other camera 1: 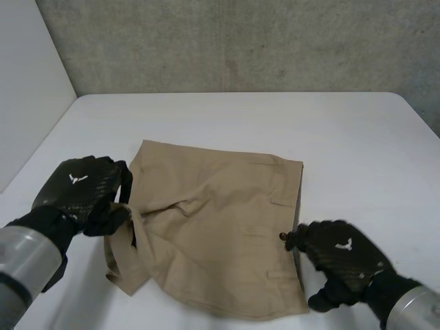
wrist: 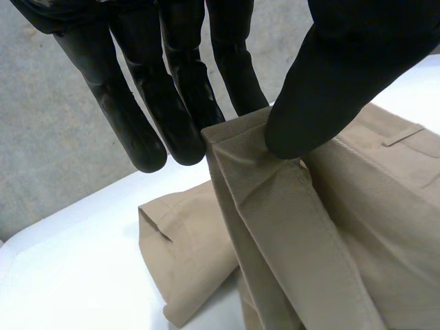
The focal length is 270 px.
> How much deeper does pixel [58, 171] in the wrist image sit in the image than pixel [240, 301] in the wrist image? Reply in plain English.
Along the optical axis, pixel [58, 171] in the wrist image is offset behind pixel [240, 301] in the wrist image by 43.8 cm.
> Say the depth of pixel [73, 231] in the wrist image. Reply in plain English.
Pixel [73, 231] in the wrist image lies at roughly 55.5 cm from the camera.
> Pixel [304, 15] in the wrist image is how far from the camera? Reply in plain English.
The depth at pixel [304, 15] in the wrist image is 89.2 cm.
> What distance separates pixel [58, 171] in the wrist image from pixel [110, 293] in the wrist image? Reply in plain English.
Going straight from pixel [58, 171] in the wrist image to pixel [110, 293] in the wrist image covers 48.6 cm.
